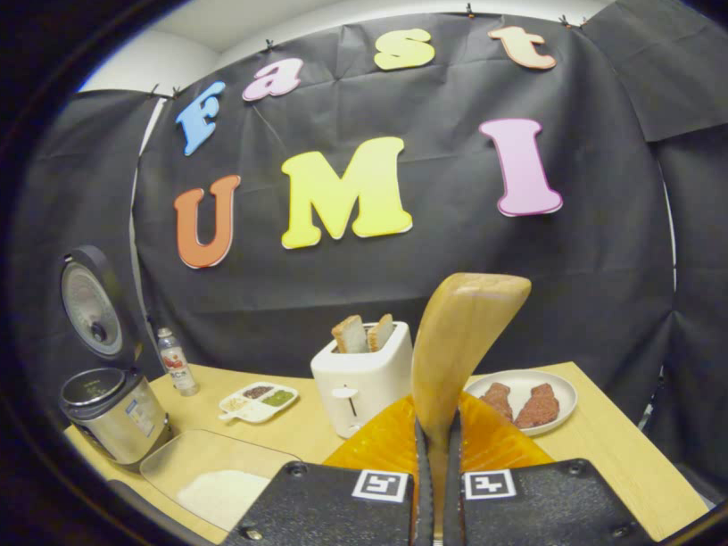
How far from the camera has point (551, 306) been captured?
0.567 meters

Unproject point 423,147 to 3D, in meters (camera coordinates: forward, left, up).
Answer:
(0.654, -0.133, 0.362)

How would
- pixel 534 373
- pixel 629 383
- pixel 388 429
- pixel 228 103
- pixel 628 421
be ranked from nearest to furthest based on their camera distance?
pixel 388 429 < pixel 628 421 < pixel 534 373 < pixel 629 383 < pixel 228 103

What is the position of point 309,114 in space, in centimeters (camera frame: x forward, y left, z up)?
(74.1, 19.7, 53.6)

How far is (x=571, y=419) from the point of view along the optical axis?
293mm

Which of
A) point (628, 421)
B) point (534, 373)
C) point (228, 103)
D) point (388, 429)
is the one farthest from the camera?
point (228, 103)

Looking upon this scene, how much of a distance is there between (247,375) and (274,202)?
1.774ft

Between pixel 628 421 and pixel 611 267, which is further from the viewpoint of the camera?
pixel 611 267

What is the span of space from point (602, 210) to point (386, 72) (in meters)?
0.762

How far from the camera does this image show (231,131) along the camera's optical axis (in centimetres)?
79.7

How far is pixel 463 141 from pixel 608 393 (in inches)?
35.61

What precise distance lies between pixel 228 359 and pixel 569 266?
1015 millimetres

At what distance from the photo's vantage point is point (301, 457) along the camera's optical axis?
1.150 ft

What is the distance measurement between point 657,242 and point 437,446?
828mm

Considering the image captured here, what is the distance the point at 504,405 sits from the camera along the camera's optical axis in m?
0.373

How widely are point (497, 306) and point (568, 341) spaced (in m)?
0.681

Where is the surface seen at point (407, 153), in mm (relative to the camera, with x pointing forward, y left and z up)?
(667, -95, 343)

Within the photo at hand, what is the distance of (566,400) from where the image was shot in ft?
1.076

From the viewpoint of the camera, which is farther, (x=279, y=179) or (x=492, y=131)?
(x=279, y=179)

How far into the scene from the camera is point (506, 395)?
40.3 cm

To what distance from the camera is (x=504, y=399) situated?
0.392m

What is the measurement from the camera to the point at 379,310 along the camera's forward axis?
684mm

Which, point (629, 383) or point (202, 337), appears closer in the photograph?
point (629, 383)
